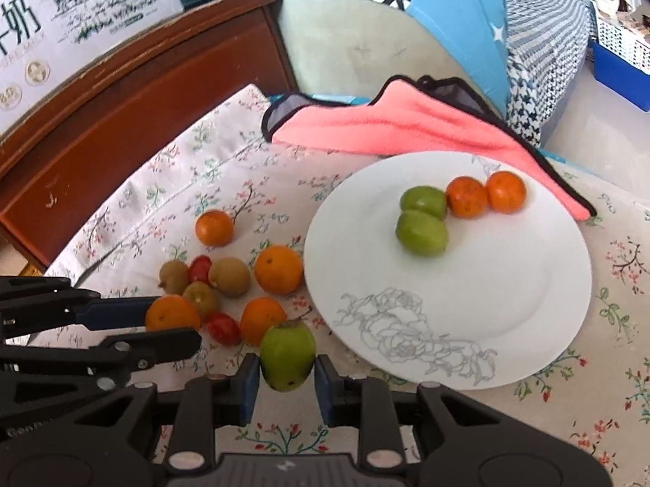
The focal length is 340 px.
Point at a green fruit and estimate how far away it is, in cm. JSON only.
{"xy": [288, 357], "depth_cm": 13.5}
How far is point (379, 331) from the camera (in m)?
0.183
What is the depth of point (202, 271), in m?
0.250
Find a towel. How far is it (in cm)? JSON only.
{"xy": [380, 125], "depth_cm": 28.7}
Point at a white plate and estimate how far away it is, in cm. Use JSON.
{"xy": [515, 323], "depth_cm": 16.1}
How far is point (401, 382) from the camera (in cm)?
17.1
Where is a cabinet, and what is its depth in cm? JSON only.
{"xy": [118, 129], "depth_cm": 32.4}
